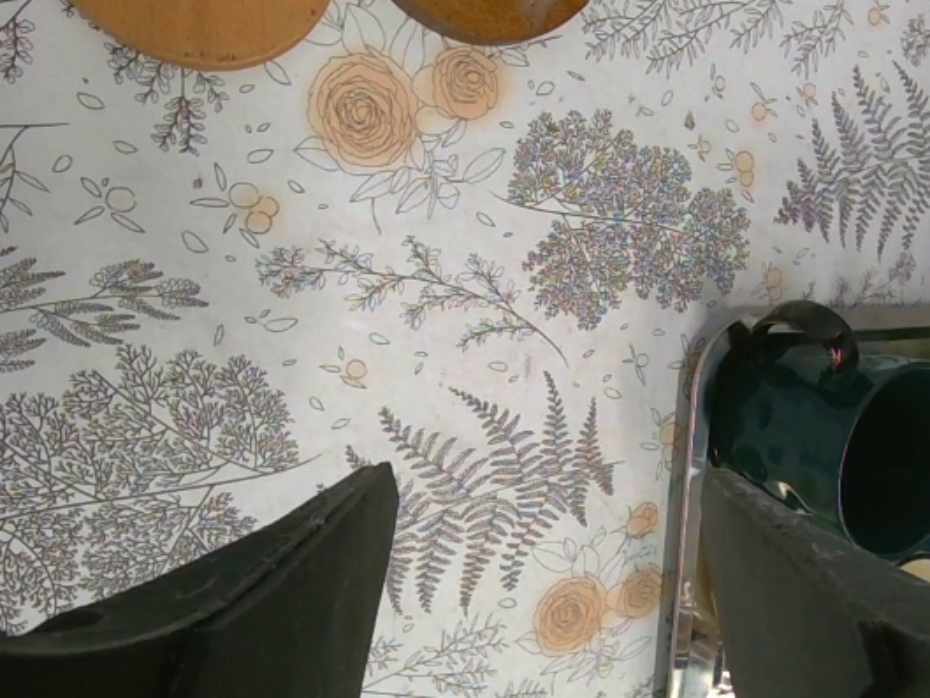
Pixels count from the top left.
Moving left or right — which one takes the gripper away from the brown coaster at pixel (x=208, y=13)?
right
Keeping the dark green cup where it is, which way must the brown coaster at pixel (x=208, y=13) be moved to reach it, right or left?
right
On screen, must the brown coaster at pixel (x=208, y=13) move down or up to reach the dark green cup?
down
